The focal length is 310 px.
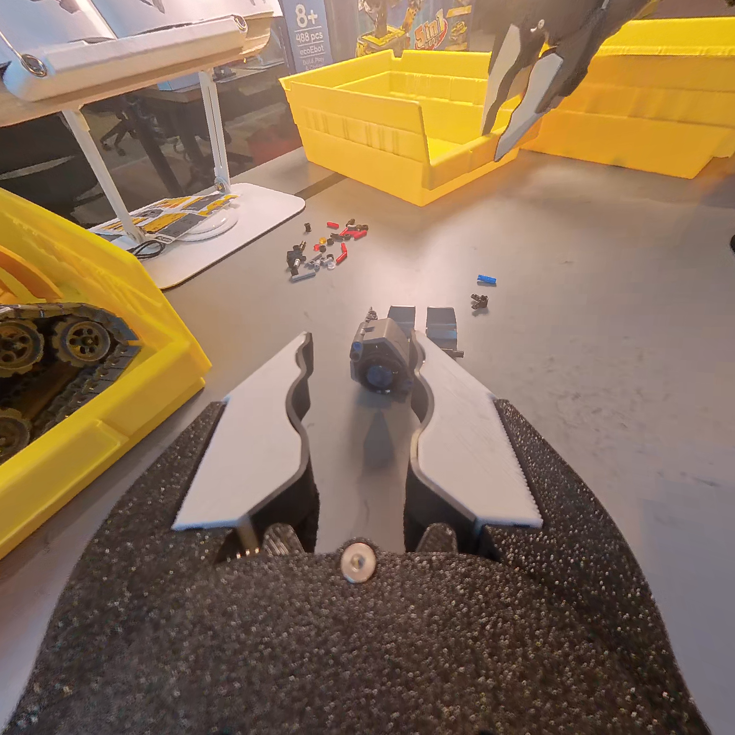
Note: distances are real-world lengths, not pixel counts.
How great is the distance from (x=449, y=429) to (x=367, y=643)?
0.168ft

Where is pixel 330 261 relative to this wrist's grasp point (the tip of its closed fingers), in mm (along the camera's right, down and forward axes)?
(-38, -94, 164)

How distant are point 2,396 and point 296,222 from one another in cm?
31.0

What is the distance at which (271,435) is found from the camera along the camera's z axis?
0.267 feet

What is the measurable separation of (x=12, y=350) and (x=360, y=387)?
0.219 meters

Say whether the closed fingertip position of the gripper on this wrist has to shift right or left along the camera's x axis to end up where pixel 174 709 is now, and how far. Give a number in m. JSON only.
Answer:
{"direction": "left", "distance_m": 0.024}

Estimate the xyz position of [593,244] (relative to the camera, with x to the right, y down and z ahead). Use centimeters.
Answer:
(21.8, -11.9, 29.7)

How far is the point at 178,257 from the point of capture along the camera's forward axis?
1.148ft

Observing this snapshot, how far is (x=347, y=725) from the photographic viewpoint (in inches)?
1.46

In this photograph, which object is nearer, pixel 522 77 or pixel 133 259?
pixel 133 259

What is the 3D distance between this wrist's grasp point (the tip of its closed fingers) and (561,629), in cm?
12.3

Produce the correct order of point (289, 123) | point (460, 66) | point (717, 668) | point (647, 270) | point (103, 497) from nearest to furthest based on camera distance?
point (717, 668)
point (103, 497)
point (647, 270)
point (460, 66)
point (289, 123)

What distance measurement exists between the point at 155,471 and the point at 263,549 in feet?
0.104

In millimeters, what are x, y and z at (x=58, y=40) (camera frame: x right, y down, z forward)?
(-210, -223, 210)

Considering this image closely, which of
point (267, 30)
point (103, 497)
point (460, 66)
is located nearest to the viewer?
point (103, 497)

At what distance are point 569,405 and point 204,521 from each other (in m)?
0.209

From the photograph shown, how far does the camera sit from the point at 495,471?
73mm

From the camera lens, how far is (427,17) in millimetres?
496

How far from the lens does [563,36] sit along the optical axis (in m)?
0.268

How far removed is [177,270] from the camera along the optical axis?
335 mm

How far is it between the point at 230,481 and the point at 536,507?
0.067 meters

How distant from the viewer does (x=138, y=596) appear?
51 millimetres

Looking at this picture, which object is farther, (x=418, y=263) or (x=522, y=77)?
(x=522, y=77)

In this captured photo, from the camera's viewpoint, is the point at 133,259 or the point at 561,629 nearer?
the point at 561,629

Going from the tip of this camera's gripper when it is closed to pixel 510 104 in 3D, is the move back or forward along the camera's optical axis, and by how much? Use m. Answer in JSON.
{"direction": "forward", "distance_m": 0.249}

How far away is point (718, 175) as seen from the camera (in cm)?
35.2

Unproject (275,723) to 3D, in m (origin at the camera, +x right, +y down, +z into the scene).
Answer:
(-0.011, 0.043, 0.037)
